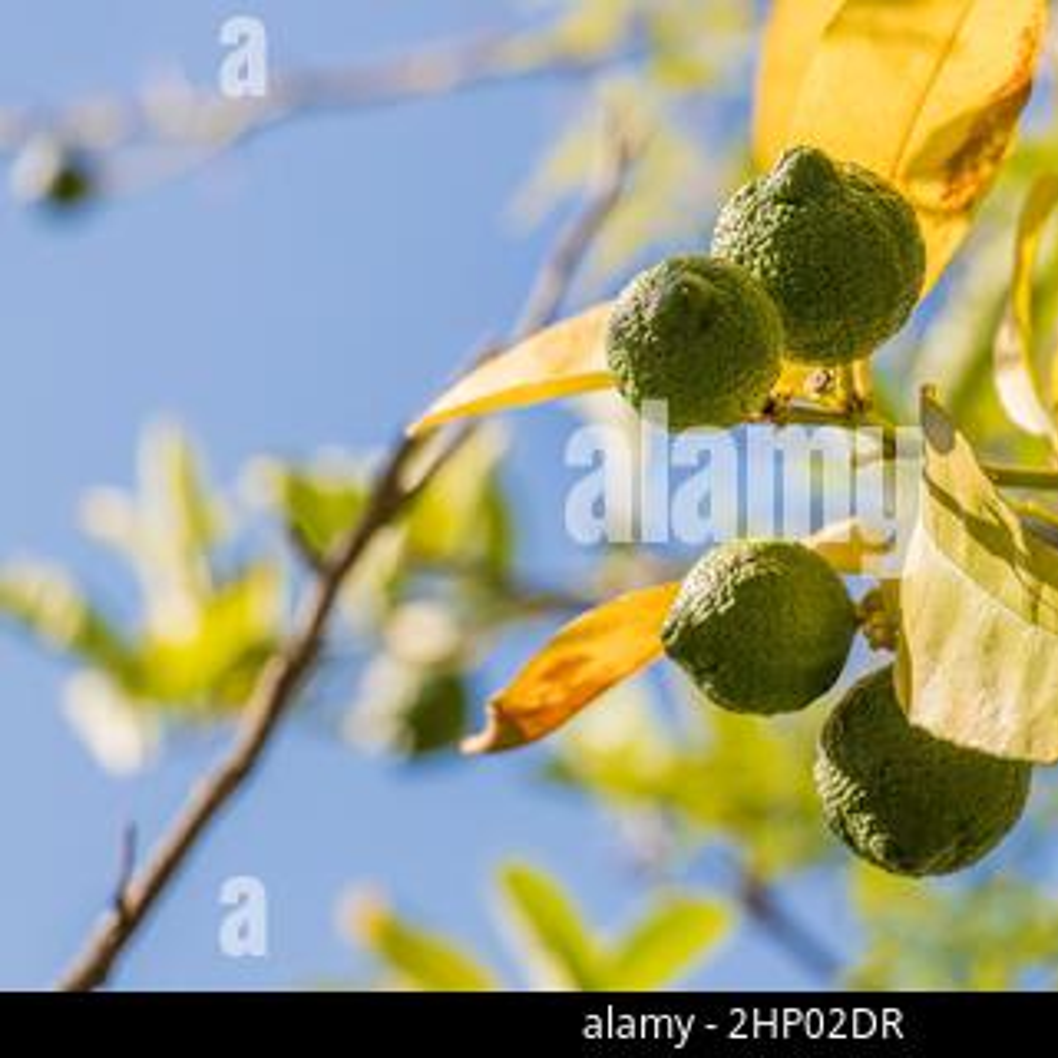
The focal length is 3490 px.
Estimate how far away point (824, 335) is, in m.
0.700
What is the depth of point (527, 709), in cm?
75.5
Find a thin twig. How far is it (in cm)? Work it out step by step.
Location: (299, 656)
Edge pixels: (81, 986), (616, 166)
Span in the image = √((616 − 81)² + (986 − 166)²) = 979 px
Actual span ≈ 23.4 cm
Distance from the camera = focal length × actual span / span in the image = 3490 × 23.4 / 979 = 83.4 cm
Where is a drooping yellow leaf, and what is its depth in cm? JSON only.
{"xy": [1019, 629], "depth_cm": 62.1}
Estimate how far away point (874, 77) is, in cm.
74.0
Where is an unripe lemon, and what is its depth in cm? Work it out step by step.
Location: (828, 252)
Edge pixels: (768, 173), (891, 335)
Span in the image = √((891 − 768)² + (335 − 173)²) = 203 px
Actual span ≈ 4.0 cm
Distance from the camera = focal length × actual span / span in the image = 3490 × 4.0 / 203 = 68.8 cm
